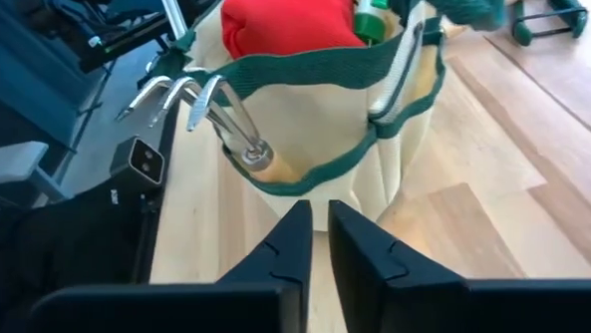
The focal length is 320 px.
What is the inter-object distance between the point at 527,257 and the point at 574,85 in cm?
14.9

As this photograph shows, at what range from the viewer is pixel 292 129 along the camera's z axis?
164 mm

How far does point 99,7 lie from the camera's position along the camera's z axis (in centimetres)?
203.5

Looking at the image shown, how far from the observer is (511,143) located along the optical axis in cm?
23.9

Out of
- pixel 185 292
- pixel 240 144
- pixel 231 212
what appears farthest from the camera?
pixel 231 212

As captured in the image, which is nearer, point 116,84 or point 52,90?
point 52,90

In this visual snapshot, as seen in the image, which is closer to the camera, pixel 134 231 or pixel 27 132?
pixel 134 231

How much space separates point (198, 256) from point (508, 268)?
0.755ft

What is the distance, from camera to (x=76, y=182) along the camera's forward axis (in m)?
2.068

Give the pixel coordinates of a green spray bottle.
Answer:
(377, 13)

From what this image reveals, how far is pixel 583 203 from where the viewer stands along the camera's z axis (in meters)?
0.198

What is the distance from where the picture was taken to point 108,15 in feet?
6.729

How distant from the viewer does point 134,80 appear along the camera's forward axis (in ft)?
8.821

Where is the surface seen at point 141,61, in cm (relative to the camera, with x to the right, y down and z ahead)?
(-138.4, -94.2, 287.1)

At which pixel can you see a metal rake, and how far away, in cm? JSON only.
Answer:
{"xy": [209, 92], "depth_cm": 11.0}

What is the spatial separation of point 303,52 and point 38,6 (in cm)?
68.2

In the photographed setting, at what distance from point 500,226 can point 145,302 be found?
9.01 inches

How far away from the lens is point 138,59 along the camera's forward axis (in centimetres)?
291.2

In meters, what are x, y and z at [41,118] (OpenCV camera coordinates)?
(-1.780, -0.338, 2.238)
